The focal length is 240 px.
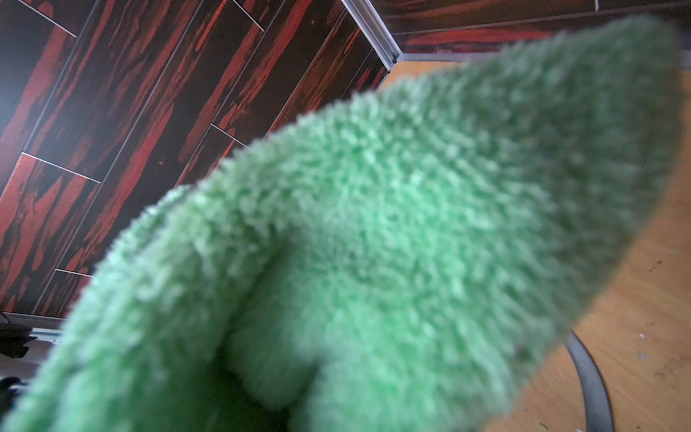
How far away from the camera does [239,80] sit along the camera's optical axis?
0.56m

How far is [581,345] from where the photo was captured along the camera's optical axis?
0.722ft

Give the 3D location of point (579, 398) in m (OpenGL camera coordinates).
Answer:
(0.199, -0.149, -0.209)

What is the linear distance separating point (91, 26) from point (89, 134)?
18.3 centimetres

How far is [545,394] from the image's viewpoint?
22.4 centimetres

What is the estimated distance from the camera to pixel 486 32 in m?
0.42

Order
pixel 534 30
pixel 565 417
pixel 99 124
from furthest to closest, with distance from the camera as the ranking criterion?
1. pixel 99 124
2. pixel 534 30
3. pixel 565 417

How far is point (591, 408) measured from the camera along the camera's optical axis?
0.20 metres

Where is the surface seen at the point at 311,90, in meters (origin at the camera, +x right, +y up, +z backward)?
(-0.099, 0.307, -0.643)

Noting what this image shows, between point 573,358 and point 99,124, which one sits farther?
point 99,124

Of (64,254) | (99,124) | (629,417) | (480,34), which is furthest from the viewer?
(64,254)

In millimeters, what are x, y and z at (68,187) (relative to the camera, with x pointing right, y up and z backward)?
(-590, 53, -508)

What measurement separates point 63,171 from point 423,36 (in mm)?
811

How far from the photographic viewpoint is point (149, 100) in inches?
19.92

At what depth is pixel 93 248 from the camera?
579 millimetres

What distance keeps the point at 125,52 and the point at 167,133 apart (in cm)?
14.6

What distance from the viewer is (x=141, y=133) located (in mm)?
523

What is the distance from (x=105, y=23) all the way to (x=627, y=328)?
0.82m

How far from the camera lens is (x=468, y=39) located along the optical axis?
18.23 inches

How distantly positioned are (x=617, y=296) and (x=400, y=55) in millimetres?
654

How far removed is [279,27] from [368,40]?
0.24 metres

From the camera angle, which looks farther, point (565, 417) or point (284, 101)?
point (284, 101)

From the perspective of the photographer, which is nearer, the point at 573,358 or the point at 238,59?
the point at 573,358
